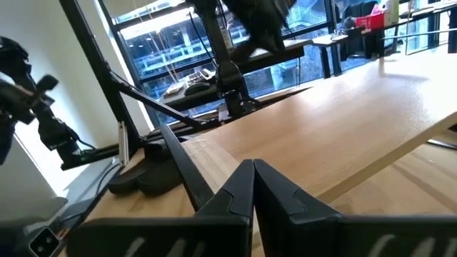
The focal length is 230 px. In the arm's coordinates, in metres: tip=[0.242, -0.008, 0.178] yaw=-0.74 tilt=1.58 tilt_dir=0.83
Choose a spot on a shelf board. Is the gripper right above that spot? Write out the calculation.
Shelf board: at (343, 128)
Spot straight below the gripper: (276, 247)
Offset right in the image ≈ 0.088 m
Offset up in the image ≈ 0.116 m
Image right, in the arm's axes = (cos(yaw), sin(yaw)) = (cos(-0.74), sin(-0.74)) = (0.738, -0.674)
Image up, in the arm's axes = (-sin(yaw), cos(yaw)) = (0.674, 0.738)
Move = offset right × image right + offset up × image up = 0.088 × (0.738, -0.674) + 0.116 × (0.674, 0.738) = (0.143, 0.026) m
Target = tip + move = (0.242, -0.008) + (0.143, 0.026) = (0.385, 0.018) m
Distance to move = √(0.143² + 0.026²) = 0.145 m
Lined up (within 0.02 m)? 0.145 ≥ 0.02, so no
